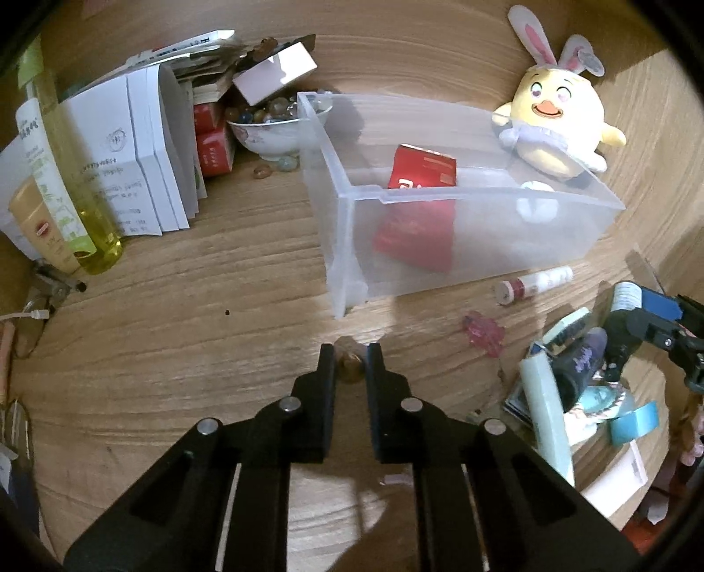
What depth does the camera see the yellow bunny plush at pixel (555, 127) at?
Answer:
230 millimeters
Is the camera more than 60 millimeters away from the red packet at pixel (418, 211)? Reply YES or NO.
Answer:
YES
Relative to the camera, is the small amber pebble at pixel (350, 368) farther off than the surface at (467, 179)? Reply YES or NO.
Answer:
NO
Work out which of the surface at (270, 89) and the pink clip at pixel (481, 334) is closer to the camera.
Answer:
The pink clip at pixel (481, 334)
